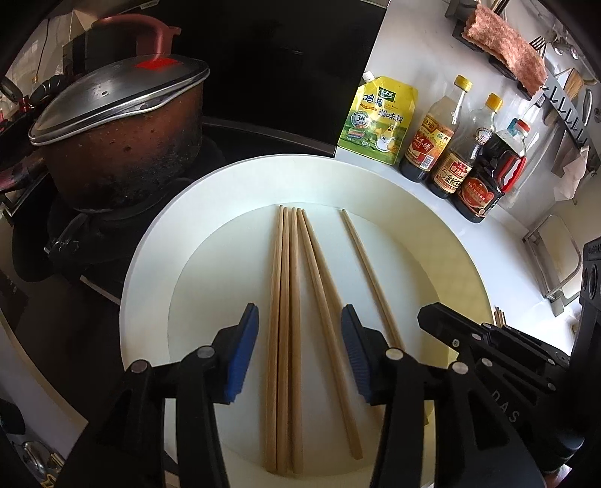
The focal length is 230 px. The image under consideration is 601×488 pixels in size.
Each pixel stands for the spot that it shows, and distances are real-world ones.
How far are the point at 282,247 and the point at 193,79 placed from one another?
0.17m

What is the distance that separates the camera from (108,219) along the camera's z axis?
16.5cm

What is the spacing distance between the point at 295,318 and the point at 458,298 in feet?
0.56

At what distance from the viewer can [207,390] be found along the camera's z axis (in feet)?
0.20

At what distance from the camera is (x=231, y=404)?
4.99 inches

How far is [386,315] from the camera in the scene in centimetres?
19.3

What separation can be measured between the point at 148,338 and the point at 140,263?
0.05 m

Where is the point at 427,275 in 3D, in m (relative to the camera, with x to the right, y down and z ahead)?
(0.147, 0.027, 0.236)

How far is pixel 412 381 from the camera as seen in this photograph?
61 millimetres

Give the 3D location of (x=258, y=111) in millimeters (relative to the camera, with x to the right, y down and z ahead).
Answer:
(-75, -257, 362)

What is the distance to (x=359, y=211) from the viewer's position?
0.26m

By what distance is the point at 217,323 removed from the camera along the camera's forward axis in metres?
0.16

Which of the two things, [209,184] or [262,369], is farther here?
[209,184]

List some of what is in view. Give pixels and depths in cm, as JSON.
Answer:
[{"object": "white basin", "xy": [157, 240], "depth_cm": 13.4}]

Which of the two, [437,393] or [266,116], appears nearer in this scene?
[437,393]

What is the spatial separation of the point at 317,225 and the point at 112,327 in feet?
0.75

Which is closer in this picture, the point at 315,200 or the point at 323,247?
the point at 323,247

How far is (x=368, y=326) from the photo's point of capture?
0.19 meters
